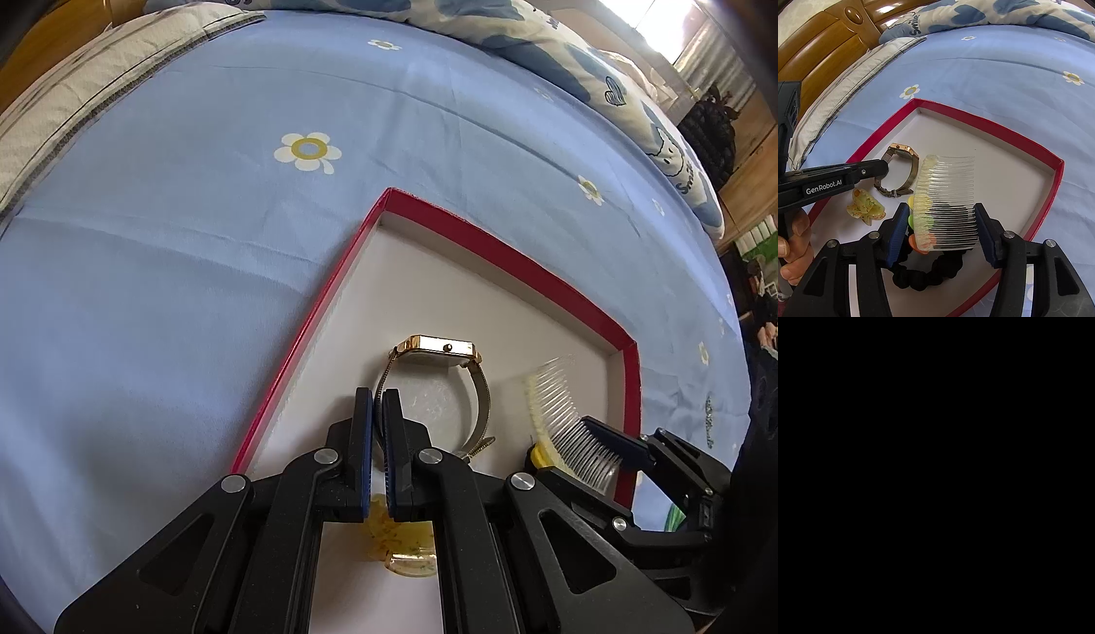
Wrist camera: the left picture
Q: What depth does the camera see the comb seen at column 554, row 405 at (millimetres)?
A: 141 mm
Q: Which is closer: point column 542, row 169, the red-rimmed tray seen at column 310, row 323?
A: The red-rimmed tray seen at column 310, row 323
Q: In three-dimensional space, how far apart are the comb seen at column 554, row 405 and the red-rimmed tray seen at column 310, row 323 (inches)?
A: 5.4 in
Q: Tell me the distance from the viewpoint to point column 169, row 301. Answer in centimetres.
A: 12.2 cm
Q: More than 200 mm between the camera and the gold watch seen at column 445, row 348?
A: No
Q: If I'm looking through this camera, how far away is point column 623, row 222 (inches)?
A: 10.5 in
